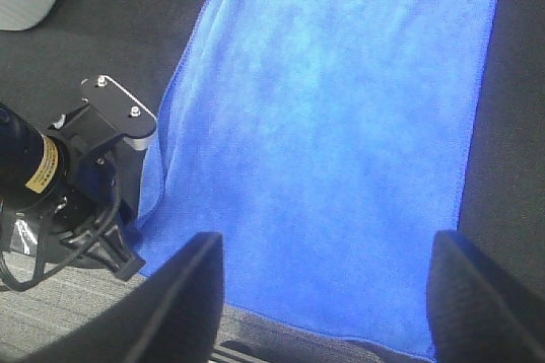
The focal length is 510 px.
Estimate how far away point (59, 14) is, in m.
0.617
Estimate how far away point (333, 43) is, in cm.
50.5
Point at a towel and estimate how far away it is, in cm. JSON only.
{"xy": [319, 105], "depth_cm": 49.0}
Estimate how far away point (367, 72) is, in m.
0.488
